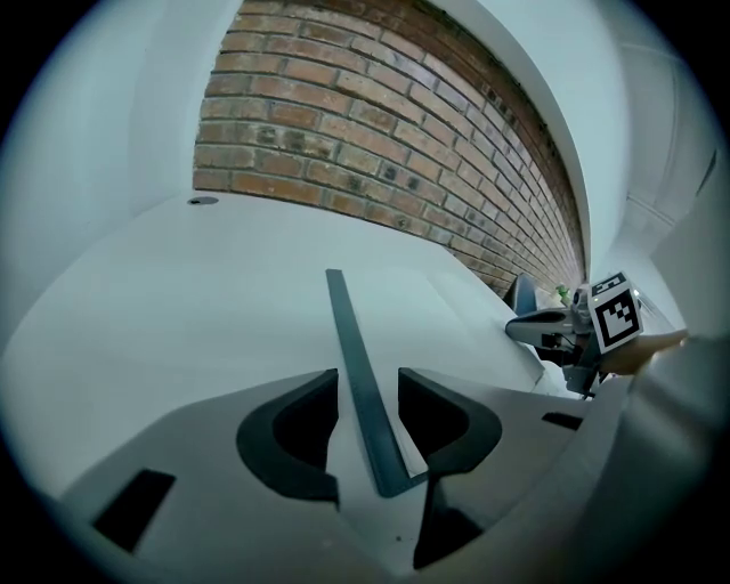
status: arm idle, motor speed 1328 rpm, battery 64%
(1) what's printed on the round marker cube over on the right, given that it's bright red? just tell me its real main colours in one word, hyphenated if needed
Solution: black-and-white
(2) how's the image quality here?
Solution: a bit soft, with fisheye distortion and dark corners
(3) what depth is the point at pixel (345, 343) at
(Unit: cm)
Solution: about 13.4 cm
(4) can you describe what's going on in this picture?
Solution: a gripper with two dark, curved fingers is over a smooth white surface, with a long dark strip lying between the fingers. a brick wall runs along the back, and on the right there's another device carrying a cube with black and white markers.
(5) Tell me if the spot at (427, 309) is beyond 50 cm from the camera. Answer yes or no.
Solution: no
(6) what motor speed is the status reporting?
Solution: 1328 rpm
